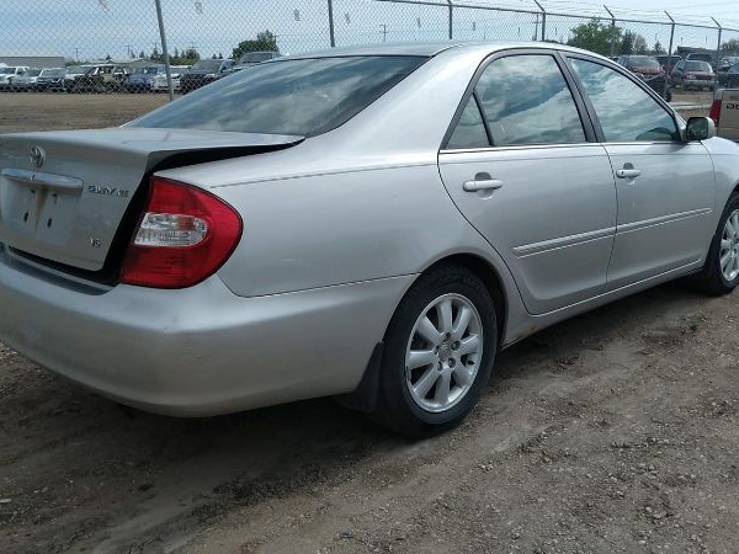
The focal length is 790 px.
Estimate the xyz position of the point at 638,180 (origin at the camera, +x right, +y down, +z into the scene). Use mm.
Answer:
(1427, -513, 4113)

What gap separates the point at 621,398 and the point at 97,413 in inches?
94.1

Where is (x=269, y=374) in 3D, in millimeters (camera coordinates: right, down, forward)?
(-335, 327, 2664)

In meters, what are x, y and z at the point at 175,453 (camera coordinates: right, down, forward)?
(-0.78, 0.71, 3.22)

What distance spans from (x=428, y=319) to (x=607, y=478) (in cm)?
90

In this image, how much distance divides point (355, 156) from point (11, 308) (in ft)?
4.56

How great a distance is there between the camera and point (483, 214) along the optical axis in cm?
324

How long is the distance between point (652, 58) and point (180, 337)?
2023 centimetres

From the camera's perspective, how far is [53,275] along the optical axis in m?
2.90

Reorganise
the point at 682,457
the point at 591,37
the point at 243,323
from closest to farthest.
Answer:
the point at 243,323 < the point at 682,457 < the point at 591,37

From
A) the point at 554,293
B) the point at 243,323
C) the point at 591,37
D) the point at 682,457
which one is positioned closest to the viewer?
the point at 243,323

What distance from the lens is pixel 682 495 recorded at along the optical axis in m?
2.84

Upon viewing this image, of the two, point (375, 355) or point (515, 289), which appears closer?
point (375, 355)

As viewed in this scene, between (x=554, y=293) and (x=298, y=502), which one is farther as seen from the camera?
(x=554, y=293)

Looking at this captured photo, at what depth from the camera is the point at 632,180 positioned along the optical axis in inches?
160

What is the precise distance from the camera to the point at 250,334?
2561 mm

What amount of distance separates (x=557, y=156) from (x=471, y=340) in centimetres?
101

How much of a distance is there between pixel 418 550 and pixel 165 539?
832 millimetres

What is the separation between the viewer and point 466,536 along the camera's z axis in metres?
2.62

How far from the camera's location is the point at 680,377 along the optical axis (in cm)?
391

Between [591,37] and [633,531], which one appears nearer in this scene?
[633,531]

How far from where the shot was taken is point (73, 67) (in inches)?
440

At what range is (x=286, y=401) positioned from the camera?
2804 millimetres
